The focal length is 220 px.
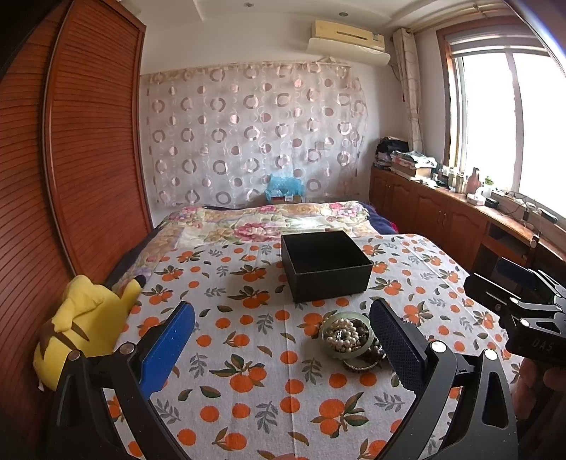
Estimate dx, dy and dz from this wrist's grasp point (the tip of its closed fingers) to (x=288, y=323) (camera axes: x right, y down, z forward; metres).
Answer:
(0.009, 0.084, 0.164)

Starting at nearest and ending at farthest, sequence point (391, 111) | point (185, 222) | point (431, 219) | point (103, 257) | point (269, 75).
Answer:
point (103, 257) → point (185, 222) → point (431, 219) → point (269, 75) → point (391, 111)

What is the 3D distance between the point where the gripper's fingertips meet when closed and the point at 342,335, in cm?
15.7

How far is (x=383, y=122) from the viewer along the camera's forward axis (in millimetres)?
1993

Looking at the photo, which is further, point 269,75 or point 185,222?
point 269,75

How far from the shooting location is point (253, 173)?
6.940ft

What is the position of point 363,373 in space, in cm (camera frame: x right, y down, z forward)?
(9.8, 16.0, 21.5)

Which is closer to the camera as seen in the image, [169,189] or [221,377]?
[221,377]

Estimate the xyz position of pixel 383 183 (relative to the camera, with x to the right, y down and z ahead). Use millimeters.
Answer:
(1045, -596, 2029)

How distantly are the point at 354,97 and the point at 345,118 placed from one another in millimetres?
273

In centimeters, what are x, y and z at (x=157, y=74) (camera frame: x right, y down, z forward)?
(-127.0, -169.7, 144.6)

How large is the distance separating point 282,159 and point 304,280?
2001mm

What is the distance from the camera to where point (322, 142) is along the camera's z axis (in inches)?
80.19

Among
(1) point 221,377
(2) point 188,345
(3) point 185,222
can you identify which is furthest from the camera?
(3) point 185,222

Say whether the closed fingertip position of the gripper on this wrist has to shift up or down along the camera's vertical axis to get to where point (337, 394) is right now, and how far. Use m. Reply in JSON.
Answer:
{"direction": "down", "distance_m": 0.137}

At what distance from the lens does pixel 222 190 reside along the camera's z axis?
6.995ft

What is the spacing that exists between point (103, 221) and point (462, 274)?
4.256 feet

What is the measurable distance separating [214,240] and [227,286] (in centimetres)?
84.4

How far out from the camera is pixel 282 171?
7.091 ft

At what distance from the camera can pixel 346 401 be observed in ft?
0.605

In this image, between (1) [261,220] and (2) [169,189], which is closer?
(1) [261,220]

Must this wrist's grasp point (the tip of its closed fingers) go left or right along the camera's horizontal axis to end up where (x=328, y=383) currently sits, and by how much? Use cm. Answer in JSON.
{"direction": "right", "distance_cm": 5.3}

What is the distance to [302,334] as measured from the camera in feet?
0.908

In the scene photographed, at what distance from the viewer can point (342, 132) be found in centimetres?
198.5

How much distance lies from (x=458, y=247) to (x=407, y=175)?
0.821 metres

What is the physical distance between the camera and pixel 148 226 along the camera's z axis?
1223mm

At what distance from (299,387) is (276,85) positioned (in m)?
2.265
